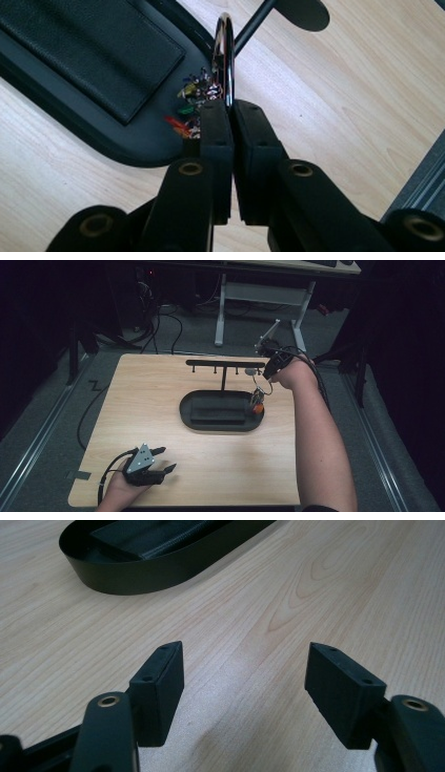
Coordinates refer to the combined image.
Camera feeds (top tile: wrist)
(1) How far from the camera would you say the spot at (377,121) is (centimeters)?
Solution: Looks like 34.6 centimeters.
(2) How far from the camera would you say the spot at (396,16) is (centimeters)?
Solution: Looks like 34.4 centimeters.
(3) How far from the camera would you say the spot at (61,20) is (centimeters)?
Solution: Looks like 26.7 centimeters.
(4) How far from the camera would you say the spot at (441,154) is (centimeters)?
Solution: Looks like 115.2 centimeters.
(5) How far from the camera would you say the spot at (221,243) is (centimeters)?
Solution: Looks like 31.5 centimeters.
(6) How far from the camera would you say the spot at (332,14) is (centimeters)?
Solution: Looks like 32.7 centimeters.
